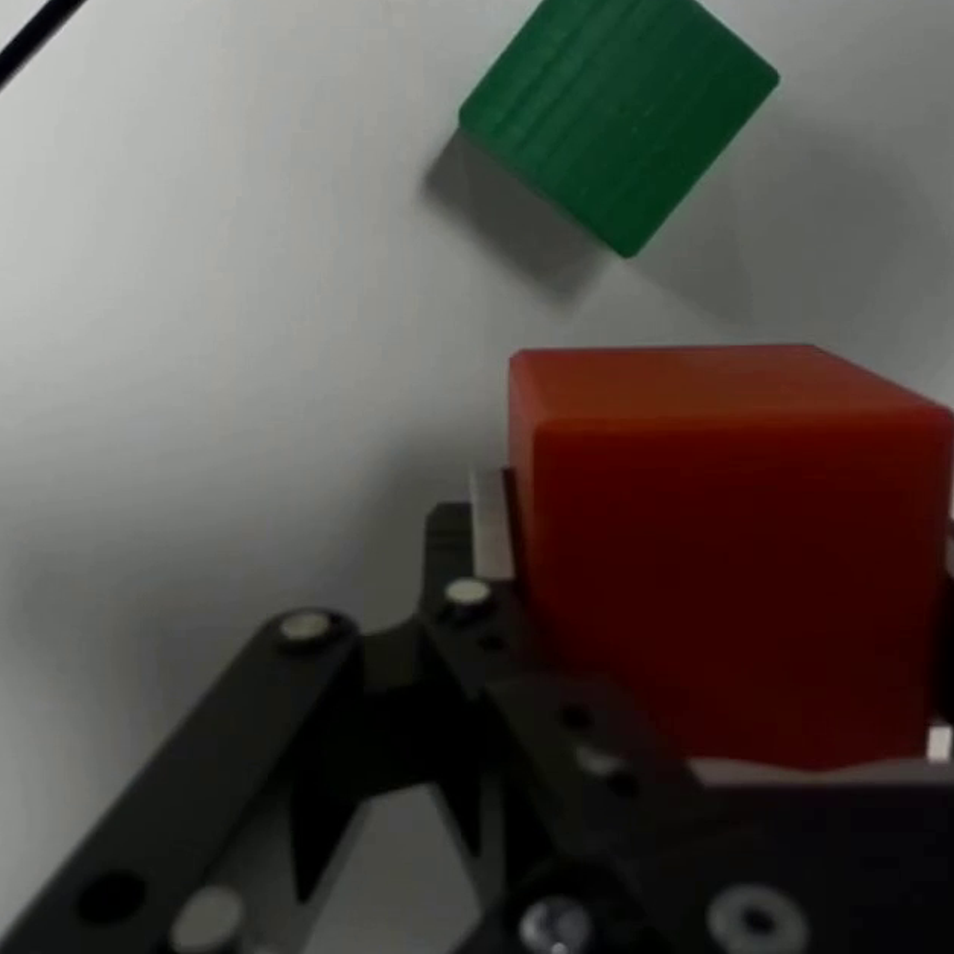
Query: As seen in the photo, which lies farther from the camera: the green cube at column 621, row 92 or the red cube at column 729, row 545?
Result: The green cube.
